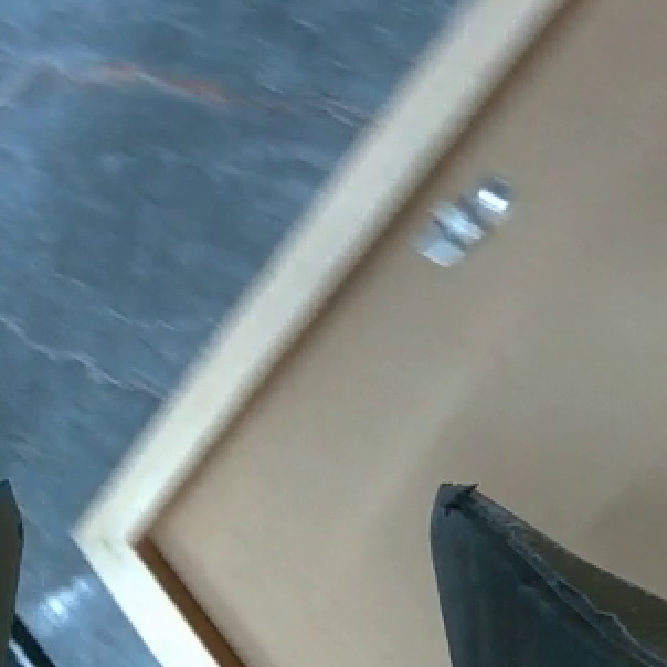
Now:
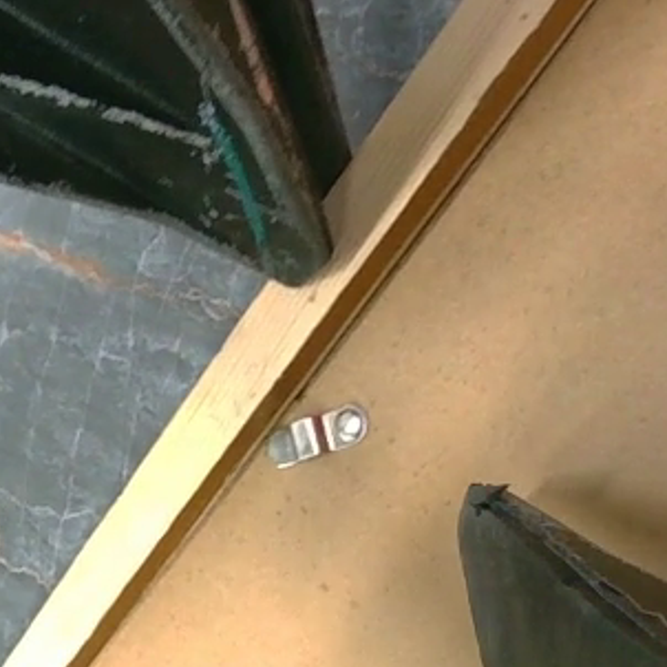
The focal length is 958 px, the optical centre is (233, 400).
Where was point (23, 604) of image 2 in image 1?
[130, 416]
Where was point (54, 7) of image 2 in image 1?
out of view
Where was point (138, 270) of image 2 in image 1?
[264, 87]
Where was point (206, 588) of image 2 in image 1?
[345, 362]
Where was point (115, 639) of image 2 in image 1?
[247, 423]
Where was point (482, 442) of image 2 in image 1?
[631, 193]
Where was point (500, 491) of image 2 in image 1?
on the gripper
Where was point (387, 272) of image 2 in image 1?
[537, 52]
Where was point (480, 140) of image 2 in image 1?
out of view
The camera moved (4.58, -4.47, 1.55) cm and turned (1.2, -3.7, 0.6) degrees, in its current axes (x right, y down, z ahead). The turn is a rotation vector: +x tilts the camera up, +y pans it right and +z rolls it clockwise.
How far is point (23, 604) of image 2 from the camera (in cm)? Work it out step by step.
Match in image 1: (130, 416)
Lens distortion: small
With the camera's turn undone = (130, 416) rotated by (-1.2, 3.7, -0.6) degrees = (192, 437)
Parallax in x = 192 − 23 = 169 px
Pixels from centre = 192 − 233 = -41 px
Depth = (focal length × move right − pixels from centre × move ahead) ÷ parallax = (958 × 4.58 − (-41) × 1.55) ÷ 169 = (4387.64 − (-63.55)) ÷ 169 = 4451.19 ÷ 169 = 26.3 cm
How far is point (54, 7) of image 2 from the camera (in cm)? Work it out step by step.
Match in image 1: out of view, so can't triangulate
Depth ≈ 13.5 cm
